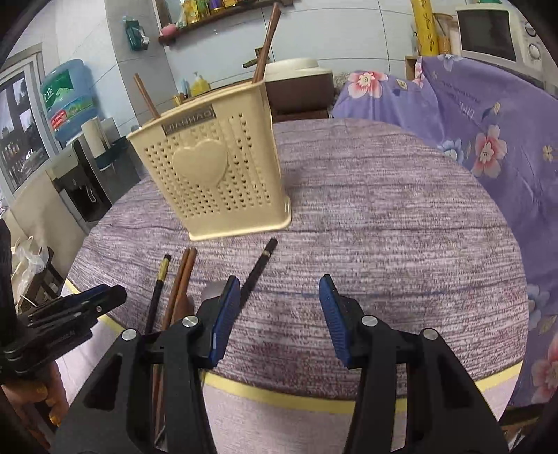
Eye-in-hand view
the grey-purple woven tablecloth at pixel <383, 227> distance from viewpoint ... 21 centimetres
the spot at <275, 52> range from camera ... 83 centimetres
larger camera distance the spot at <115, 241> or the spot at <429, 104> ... the spot at <429, 104>
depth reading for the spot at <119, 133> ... 78 centimetres
